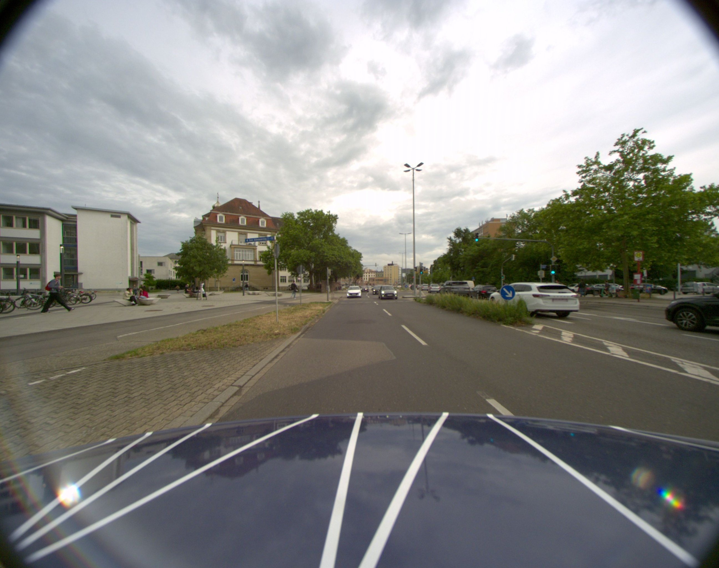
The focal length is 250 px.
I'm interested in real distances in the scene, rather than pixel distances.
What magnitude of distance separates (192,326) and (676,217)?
102 feet

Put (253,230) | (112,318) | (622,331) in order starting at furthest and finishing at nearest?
(253,230) > (112,318) > (622,331)

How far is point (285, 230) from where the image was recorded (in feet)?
153

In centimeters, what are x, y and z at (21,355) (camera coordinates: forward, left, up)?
(568, 764, -154)

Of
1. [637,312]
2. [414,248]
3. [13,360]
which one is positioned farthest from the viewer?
[414,248]

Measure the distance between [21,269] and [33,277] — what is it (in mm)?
4098

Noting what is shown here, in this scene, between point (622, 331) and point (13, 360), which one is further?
point (622, 331)

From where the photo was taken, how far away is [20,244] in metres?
33.5

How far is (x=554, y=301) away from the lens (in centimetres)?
937

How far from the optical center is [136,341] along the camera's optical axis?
720 centimetres

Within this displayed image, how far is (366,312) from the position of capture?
14.6 m

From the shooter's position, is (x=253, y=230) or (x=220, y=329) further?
(x=253, y=230)

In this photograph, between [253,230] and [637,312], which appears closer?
[637,312]

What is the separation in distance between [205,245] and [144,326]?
1473cm

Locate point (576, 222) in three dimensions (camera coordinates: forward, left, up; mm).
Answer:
(21474, -18292, 5494)

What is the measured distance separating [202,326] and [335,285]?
2014 inches

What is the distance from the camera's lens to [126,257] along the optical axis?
39.1m

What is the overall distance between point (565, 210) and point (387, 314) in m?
19.8

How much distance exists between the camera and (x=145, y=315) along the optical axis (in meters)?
12.3

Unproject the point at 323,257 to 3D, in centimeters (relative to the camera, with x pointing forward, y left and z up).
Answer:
(4677, 690, 535)

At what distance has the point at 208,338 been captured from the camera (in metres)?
7.39

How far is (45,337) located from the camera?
294 inches

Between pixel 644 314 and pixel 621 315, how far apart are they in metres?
1.23
